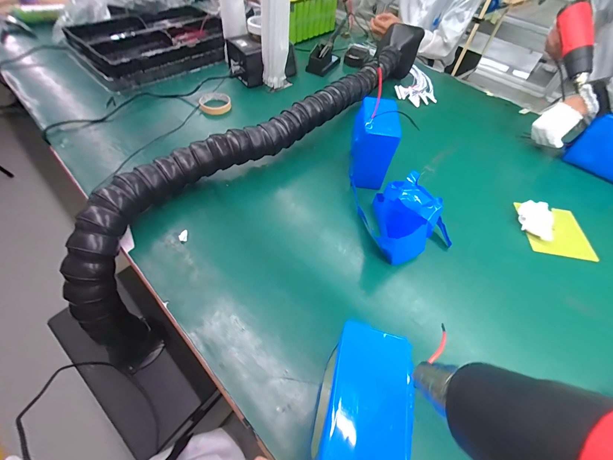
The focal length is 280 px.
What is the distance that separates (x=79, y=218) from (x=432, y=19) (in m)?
1.508

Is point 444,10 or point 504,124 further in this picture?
point 444,10

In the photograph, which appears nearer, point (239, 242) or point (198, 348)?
point (198, 348)

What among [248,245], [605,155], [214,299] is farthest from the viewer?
[605,155]

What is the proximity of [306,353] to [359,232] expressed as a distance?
0.256 metres

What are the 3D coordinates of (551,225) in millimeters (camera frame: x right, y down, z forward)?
(524, -10, 590)

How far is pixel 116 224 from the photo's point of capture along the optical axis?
1.572ft

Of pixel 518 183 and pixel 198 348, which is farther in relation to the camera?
pixel 518 183

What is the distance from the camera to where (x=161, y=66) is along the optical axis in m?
0.803

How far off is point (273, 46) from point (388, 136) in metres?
0.457

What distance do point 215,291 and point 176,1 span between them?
1212 millimetres

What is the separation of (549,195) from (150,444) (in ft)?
3.592

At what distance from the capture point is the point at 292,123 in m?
0.630

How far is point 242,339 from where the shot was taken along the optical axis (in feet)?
1.380

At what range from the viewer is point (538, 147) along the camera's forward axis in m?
0.817

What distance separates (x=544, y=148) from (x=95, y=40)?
1327 mm

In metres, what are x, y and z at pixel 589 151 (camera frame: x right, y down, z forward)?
(0.741, -0.206, 0.723)

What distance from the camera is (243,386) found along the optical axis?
0.385 meters

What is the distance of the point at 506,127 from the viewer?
2.830 feet

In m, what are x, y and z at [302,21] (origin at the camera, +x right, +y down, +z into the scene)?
(-0.017, -0.768, 1.018)

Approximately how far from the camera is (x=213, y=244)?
1.700 ft

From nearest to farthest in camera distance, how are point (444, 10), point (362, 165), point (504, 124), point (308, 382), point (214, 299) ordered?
point (308, 382), point (214, 299), point (362, 165), point (504, 124), point (444, 10)

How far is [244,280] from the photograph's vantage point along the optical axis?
0.481 meters
